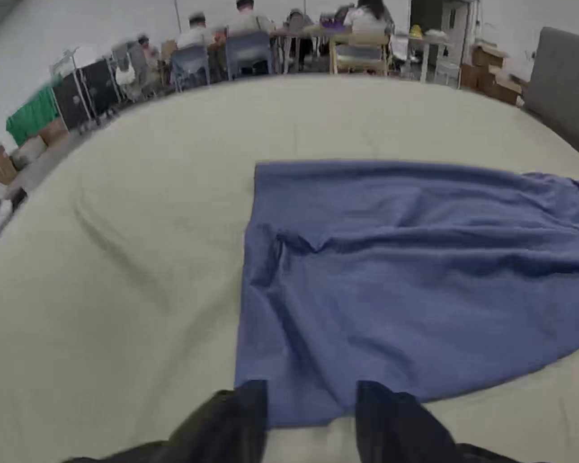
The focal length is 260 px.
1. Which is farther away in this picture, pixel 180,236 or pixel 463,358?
pixel 180,236
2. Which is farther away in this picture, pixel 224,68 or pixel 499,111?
pixel 224,68
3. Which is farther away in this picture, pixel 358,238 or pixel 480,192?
pixel 480,192
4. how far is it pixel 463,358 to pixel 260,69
318 cm
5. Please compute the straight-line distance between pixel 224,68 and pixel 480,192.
334 cm
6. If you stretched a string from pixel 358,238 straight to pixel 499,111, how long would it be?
98 cm
